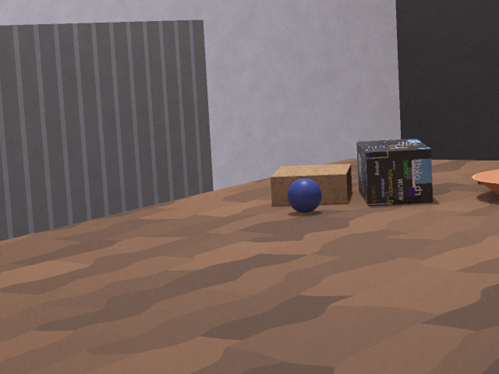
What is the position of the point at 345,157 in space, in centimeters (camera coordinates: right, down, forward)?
(38.2, -11.9, 452.9)

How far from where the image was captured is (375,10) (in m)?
4.549

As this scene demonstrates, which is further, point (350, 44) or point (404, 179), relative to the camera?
point (350, 44)

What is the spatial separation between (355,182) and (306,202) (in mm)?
276

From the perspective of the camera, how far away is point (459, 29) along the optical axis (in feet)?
6.396

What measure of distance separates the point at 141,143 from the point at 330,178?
1.916 feet

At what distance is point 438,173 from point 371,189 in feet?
0.986

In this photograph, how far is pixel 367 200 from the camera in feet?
4.396

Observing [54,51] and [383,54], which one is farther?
[383,54]

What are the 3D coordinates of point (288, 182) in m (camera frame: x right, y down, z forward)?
(0.047, -0.005, 1.375)

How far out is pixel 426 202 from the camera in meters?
1.337

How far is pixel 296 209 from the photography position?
1.307m

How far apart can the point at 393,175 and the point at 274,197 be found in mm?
148

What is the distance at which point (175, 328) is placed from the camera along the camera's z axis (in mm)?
814

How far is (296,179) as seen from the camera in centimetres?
137.3

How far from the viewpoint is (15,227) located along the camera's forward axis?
64.93 inches

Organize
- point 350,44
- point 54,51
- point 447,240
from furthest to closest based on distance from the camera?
point 350,44 → point 54,51 → point 447,240
